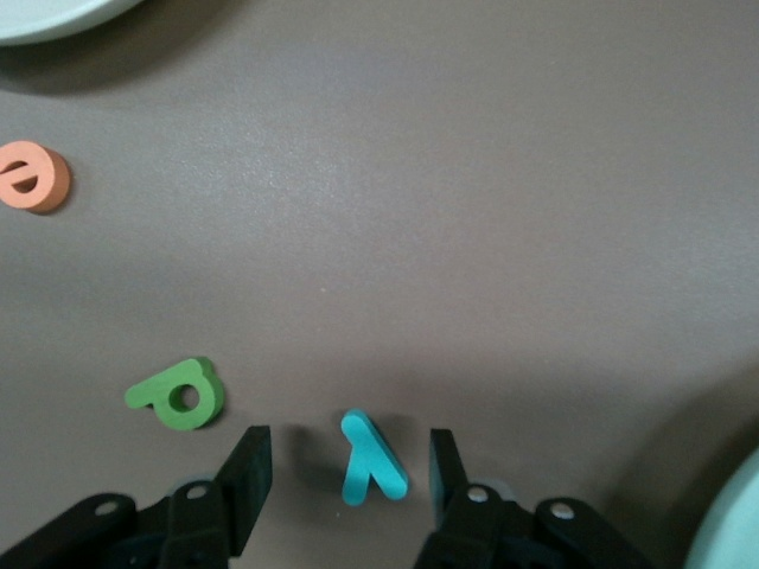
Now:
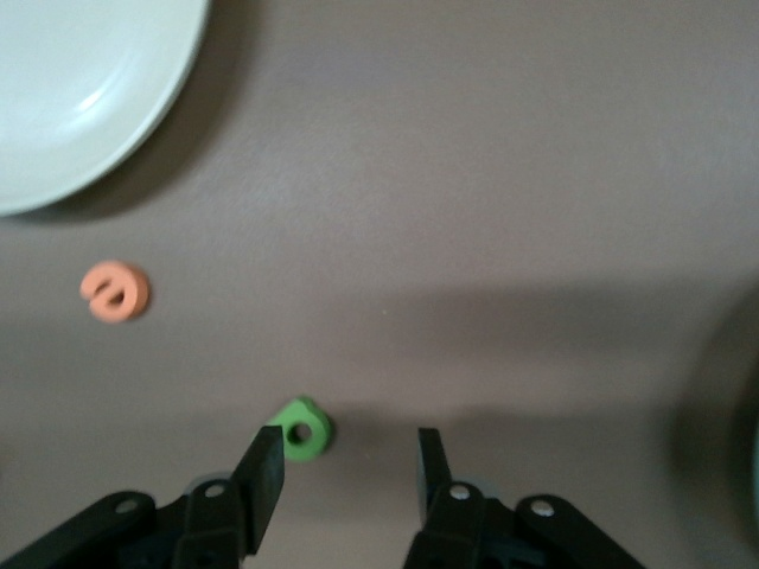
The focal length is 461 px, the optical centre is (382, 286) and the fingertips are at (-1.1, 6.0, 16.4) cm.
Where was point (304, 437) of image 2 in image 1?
[190, 403]
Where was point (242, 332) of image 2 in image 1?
[159, 266]
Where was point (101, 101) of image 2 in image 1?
out of view
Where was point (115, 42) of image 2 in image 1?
out of view
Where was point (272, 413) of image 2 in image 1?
[163, 367]
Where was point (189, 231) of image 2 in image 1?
[135, 138]
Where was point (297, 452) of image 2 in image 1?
[176, 417]
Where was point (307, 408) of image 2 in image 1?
[203, 372]
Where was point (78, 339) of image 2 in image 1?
out of view
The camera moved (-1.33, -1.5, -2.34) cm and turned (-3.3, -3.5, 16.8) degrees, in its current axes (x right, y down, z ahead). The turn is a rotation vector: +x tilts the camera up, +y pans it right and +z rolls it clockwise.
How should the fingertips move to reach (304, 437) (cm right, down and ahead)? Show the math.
In image 1: (190, 403)
Lens distortion: small
With the camera's turn undone = (190, 403) rotated by (3.3, 3.5, -16.8) degrees = (261, 418)
Parallax in x = 261 - 304 = -43 px
Pixels from centre = 261 - 382 = -121 px
Depth = (focal length * move right - pixels from centre * move ahead) / parallax = (461 * (-1.33) - (-121) * (-2.34)) / (-43) = (-613.13 - 283.14) / (-43) = -896.27 / (-43) = 20.8 cm
Right of the camera = (x - centre x) * depth / focal length = (304 - 382) * 20.8 / 461 = -3.5 cm
Down from the camera = (y - centre y) * depth / focal length = (437 - 286) * 20.8 / 461 = 6.8 cm
Offset = (right, down, depth) - fingertips = (-3.5, 6.8, 20.8) - (-1.1, 6.0, 16.4) = (-2.4, 0.8, 4.4) cm
Between the fingers? no
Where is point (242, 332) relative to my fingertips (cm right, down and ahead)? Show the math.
In image 1: (159, 266)
Lens distortion: small
With the camera's turn undone = (159, 266) rotated by (3.3, 3.5, -16.8) degrees = (192, 300)
Parallax in x = 192 - 242 = -50 px
Pixels from centre = 192 - 382 = -190 px
Depth = (focal length * move right - pixels from centre * move ahead) / parallax = (461 * (-1.33) - (-190) * (-2.34)) / (-50) = (-613.13 - 444.6) / (-50) = -1057.73 / (-50) = 21.2 cm
Right of the camera = (x - centre x) * depth / focal length = (242 - 382) * 21.2 / 461 = -6.4 cm
Down from the camera = (y - centre y) * depth / focal length = (332 - 286) * 21.2 / 461 = 2.1 cm
Offset = (right, down, depth) - fingertips = (-6.4, 2.1, 21.2) - (-1.1, 6.0, 16.4) = (-5.3, -3.9, 4.8) cm
Between the fingers? no
